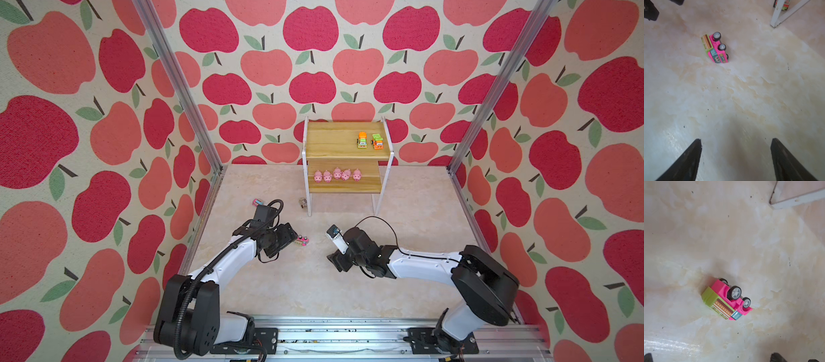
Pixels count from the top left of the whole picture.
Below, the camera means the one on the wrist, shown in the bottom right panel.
**Question:** Looking at this picture, how long is the pink truck @ (726, 300) (cm)?
**Answer:** about 5.2 centimetres

**Question:** How much jaw opening does the pink truck @ (726, 300) require (cm)?
**Answer:** about 3.3 centimetres

**Question:** depth of the pink truck @ (726, 300)
In cm, please.
**Answer:** about 15.0 centimetres

